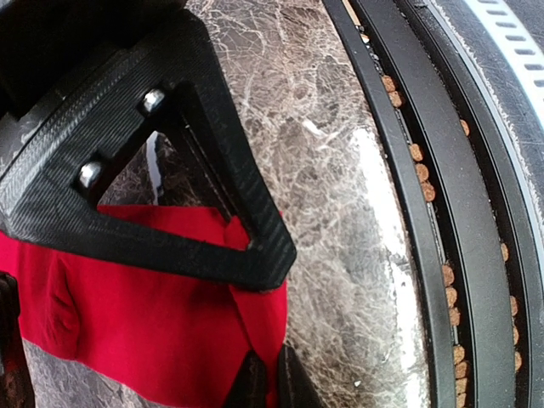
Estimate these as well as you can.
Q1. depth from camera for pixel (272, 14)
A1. Somewhere near 13.6 cm.

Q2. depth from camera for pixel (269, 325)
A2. Somewhere near 9.2 cm.

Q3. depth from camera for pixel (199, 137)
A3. Somewhere near 7.7 cm.

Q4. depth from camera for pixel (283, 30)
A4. Somewhere near 13.2 cm.

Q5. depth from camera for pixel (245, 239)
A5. Somewhere near 8.7 cm.

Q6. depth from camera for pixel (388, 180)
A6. Somewhere near 10.5 cm.

